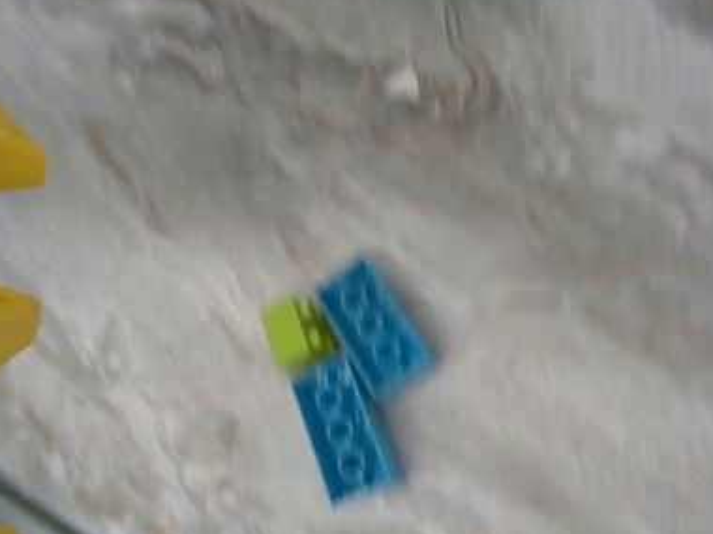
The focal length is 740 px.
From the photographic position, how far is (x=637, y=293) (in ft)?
1.078

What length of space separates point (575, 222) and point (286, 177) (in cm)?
16.5

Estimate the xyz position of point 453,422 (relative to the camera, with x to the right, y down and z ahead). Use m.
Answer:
(0.046, 0.073, 0.343)

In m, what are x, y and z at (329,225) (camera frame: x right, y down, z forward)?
(-0.015, -0.022, 0.401)

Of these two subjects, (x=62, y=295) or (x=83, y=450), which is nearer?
(x=83, y=450)

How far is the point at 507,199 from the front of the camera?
36.7 centimetres

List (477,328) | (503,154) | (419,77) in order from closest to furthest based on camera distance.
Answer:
(477,328), (503,154), (419,77)

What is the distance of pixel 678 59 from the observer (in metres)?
0.355

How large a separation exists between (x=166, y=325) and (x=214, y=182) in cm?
8.9

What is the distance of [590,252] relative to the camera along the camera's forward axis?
1.124ft

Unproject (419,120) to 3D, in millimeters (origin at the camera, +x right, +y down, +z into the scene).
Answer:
(34, -80, 400)

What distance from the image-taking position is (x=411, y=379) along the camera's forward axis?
0.356 metres

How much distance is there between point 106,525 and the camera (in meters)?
0.398

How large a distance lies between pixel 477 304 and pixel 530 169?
2.91 inches

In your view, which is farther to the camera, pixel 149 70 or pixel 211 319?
pixel 149 70

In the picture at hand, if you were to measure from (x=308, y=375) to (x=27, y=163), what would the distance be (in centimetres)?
15.4

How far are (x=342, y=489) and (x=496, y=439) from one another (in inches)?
2.91

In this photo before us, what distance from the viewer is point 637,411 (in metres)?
0.313

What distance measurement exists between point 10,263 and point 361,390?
0.909 ft

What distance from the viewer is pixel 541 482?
1.048 feet

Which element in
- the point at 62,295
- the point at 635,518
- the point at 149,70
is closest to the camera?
the point at 635,518

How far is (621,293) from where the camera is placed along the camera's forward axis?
33.1 cm

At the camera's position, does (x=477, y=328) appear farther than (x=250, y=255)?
No
